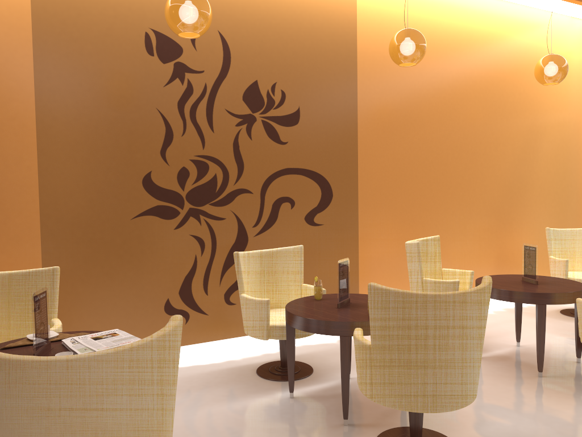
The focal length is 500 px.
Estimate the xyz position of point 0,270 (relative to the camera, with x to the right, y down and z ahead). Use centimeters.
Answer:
(-225, 40, 391)

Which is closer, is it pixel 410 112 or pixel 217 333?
pixel 217 333

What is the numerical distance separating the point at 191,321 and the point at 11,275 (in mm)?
1663

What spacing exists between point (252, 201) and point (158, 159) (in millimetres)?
971

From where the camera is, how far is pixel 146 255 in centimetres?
443

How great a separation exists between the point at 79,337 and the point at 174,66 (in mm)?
2628

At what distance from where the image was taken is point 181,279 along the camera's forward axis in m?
4.58

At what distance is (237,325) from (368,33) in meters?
3.36

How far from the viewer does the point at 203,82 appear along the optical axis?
4.61 m

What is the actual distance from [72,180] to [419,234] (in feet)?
12.4

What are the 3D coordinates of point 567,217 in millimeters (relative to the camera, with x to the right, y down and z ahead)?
(3945, -20, 7192)

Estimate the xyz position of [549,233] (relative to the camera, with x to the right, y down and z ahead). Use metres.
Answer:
(3.12, 0.17, 6.07)

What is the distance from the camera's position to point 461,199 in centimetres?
620

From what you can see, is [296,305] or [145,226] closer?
[296,305]

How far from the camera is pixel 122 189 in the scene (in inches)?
170

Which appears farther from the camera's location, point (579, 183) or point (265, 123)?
point (579, 183)

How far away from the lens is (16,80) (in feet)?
12.8

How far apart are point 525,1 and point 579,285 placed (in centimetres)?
407

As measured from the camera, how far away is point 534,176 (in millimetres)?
6822

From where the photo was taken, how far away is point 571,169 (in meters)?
7.19

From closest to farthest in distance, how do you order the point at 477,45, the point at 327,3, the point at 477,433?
the point at 477,433, the point at 327,3, the point at 477,45

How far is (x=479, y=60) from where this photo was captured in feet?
20.5

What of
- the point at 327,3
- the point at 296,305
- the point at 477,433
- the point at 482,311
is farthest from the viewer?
the point at 327,3
